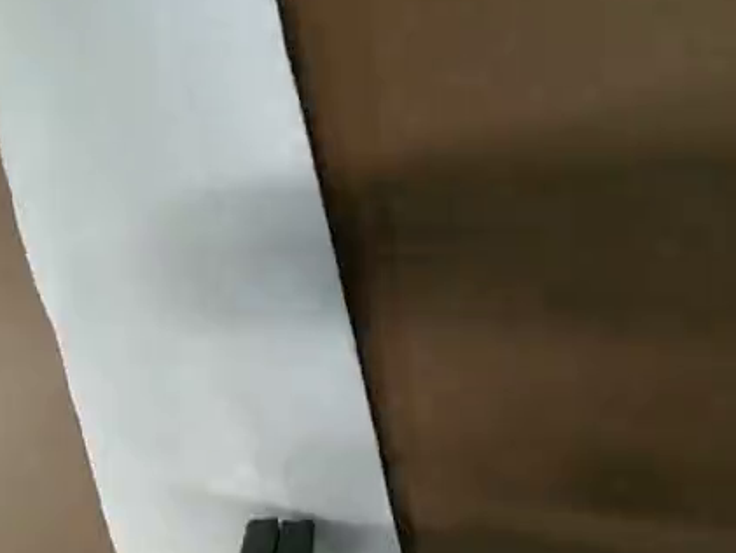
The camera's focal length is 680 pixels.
How far is the spot at pixel (168, 322) from where the picture was taken, in millimeters? Roughly is fine. 179 mm.
For this image, determine the depth of the spot at pixel (663, 161). Report lengths in millimeters. Roughly is fine. 96 mm.
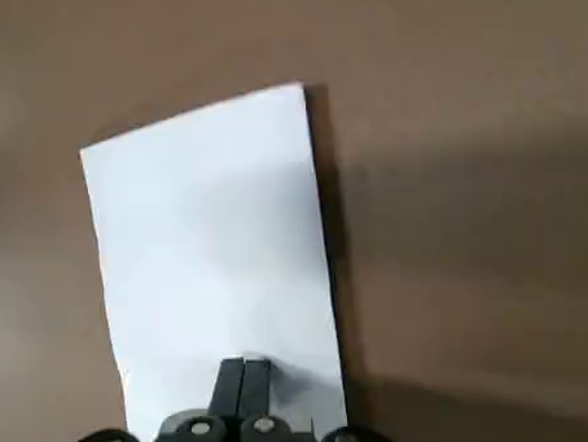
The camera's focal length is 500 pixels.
How far is the spot at pixel (312, 415) from where the picture was taken, in millimeters? Roughly is fine. 158 mm.
For this image, determine the depth of the spot at pixel (536, 427). Report lengths in millimeters. Roughly is fine. 113 mm.
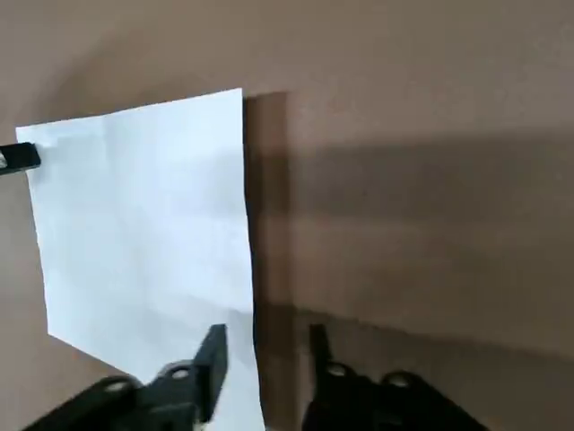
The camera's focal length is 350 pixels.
How far is the spot at pixel (463, 228) from where the picture was taken, in millimeters? Roughly is fine. 125 mm.
For this image, determine the depth of the spot at pixel (46, 141). Report lengths in millimeters. Roughly is fine. 295 mm.
